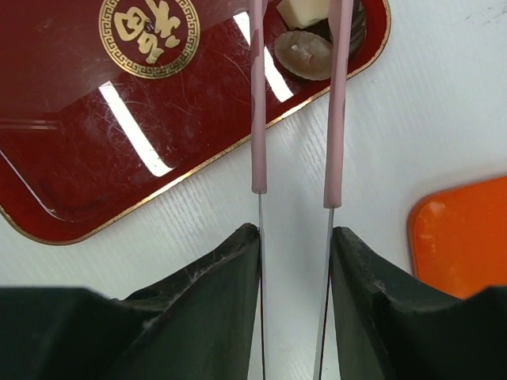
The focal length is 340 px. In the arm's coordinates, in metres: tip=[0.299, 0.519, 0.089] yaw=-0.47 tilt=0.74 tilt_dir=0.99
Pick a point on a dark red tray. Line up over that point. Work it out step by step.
Dark red tray: pixel (62, 181)
Going straight down, the gripper lands at: (285, 202)
Gap right in the picture ≈ -0.132 m
Gap up in the picture ≈ 0.015 m
Picture right, in the arm's axes = (cos(yaw), sin(yaw)) = (cos(-0.47), sin(-0.47)) = (0.892, -0.453)
Picture up, in the arm's axes = (-sin(yaw), cos(yaw)) = (0.453, 0.892)
Move = gap right * picture right + gap up * picture up = -0.132 * (0.892, -0.453) + 0.015 * (0.453, 0.892) = (-0.111, 0.073) m
Goal = tip + move = (0.299, 0.519) + (-0.111, 0.073) = (0.188, 0.592) m
Distance to move = sqrt((-0.111)^2 + 0.073^2) = 0.133 m
Lined up to begin with (within 0.02 m)? 0.133 >= 0.02, so no
